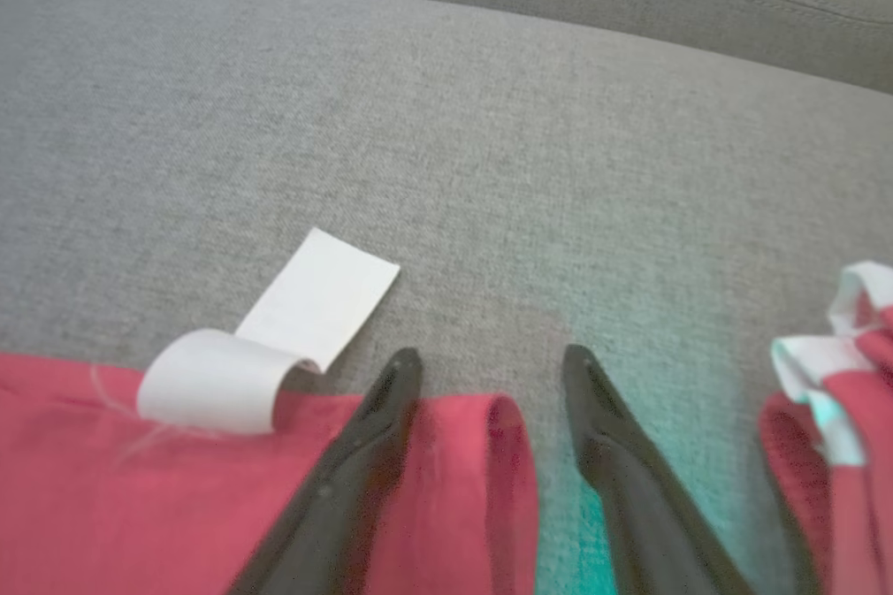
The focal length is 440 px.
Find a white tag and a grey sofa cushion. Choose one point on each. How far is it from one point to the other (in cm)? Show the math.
White tag: pixel (214, 375), depth ≈ 8.1 cm
Grey sofa cushion: pixel (619, 189), depth ≈ 12.9 cm
Offset across the image ≈ 10.3 cm
Depth offset = 12.9 − 8.1 = 4.8 cm
Straight-line distance = √(offset across the image² + depth offset²) = √(10.3² + 4.8²) = 11.4 cm
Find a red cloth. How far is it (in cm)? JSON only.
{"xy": [92, 507], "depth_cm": 8.0}
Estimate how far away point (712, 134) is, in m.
0.147
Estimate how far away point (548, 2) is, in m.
0.265
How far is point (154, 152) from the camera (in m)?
0.120
